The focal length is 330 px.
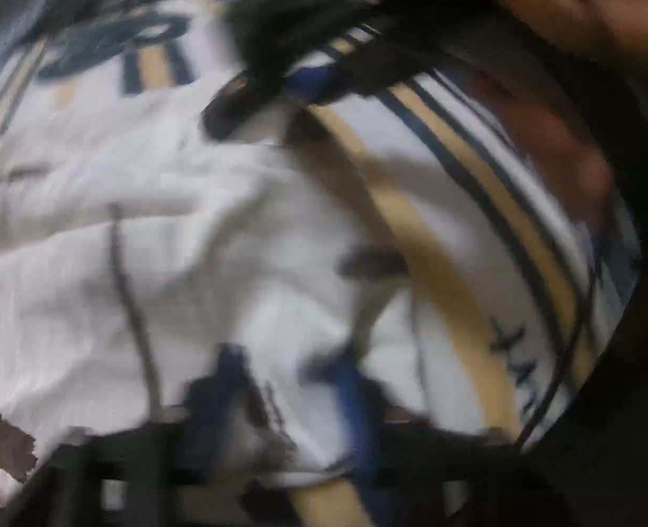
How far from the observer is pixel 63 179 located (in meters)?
0.13

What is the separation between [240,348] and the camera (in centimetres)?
10.7

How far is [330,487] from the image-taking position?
8.6 centimetres

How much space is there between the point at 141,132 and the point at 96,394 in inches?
5.74

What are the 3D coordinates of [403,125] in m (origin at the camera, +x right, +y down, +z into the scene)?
(0.052, -0.087, 0.189)

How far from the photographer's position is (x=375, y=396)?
93 millimetres

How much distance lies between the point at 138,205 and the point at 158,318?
0.06 meters

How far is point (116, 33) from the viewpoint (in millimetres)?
268

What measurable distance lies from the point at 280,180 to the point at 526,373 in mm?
142

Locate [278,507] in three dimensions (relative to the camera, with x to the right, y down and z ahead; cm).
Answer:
(-1.2, 7.7, 8.1)

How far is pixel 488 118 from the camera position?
0.741ft

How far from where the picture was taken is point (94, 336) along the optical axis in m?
0.10

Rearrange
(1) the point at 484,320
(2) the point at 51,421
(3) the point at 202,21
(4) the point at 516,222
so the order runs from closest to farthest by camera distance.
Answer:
1. (2) the point at 51,421
2. (1) the point at 484,320
3. (4) the point at 516,222
4. (3) the point at 202,21

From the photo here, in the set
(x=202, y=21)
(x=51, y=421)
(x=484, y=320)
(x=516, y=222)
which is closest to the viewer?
(x=51, y=421)

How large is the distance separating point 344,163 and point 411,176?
0.04 metres

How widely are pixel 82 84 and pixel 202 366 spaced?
0.27 metres

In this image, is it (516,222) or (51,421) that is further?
(516,222)

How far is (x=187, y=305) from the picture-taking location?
11.2 cm

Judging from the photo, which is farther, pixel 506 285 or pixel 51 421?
pixel 506 285

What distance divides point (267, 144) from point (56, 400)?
0.509ft

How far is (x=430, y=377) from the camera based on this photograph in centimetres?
10.8

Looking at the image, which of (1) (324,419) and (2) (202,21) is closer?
(1) (324,419)

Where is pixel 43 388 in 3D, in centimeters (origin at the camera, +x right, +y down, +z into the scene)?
(-10.6, 4.8, 8.2)
